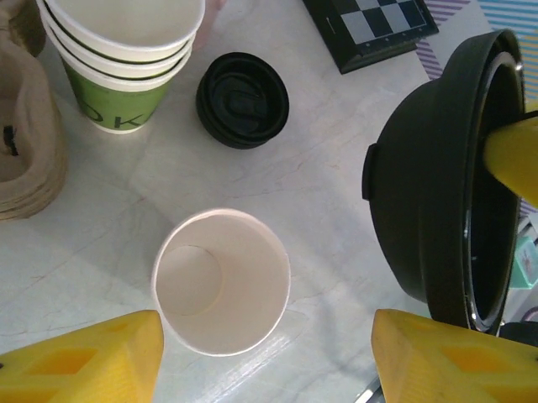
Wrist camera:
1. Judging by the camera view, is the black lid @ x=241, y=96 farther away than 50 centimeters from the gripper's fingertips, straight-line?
no
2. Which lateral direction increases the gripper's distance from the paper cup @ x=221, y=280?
right
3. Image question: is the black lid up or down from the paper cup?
up
